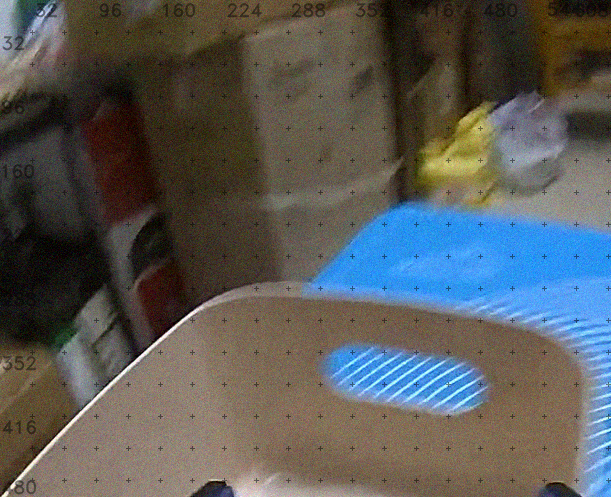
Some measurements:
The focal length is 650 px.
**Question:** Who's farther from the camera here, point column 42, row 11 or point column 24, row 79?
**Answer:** Point column 42, row 11

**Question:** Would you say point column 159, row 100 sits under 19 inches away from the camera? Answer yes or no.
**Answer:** No

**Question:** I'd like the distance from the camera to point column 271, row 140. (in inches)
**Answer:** 38.6 inches

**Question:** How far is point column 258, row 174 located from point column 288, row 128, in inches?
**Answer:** 3.5 inches

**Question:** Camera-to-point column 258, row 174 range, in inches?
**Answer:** 39.1 inches

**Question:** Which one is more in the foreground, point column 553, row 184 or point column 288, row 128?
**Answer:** Point column 288, row 128

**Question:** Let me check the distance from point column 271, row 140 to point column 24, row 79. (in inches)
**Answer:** 15.9 inches

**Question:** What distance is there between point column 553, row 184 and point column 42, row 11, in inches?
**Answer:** 55.5 inches

